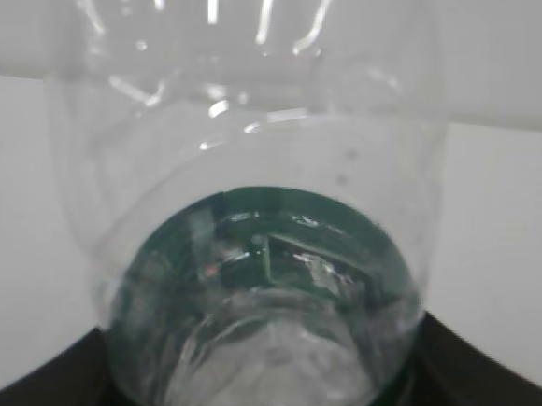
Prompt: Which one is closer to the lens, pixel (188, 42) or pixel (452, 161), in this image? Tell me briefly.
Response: Pixel (452, 161), it seems.

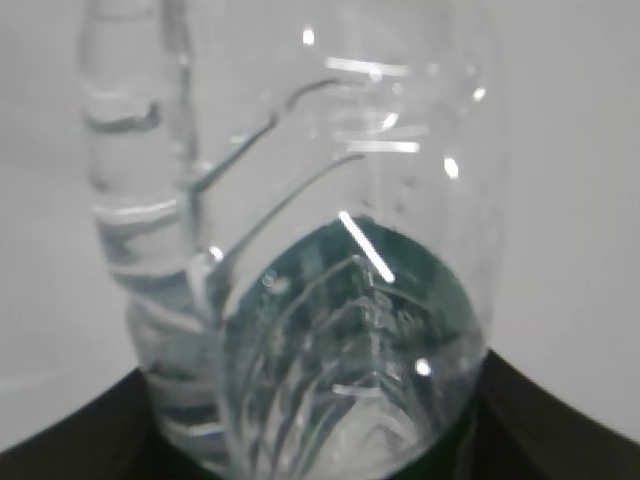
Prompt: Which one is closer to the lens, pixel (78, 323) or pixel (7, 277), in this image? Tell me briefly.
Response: Pixel (7, 277), it seems.

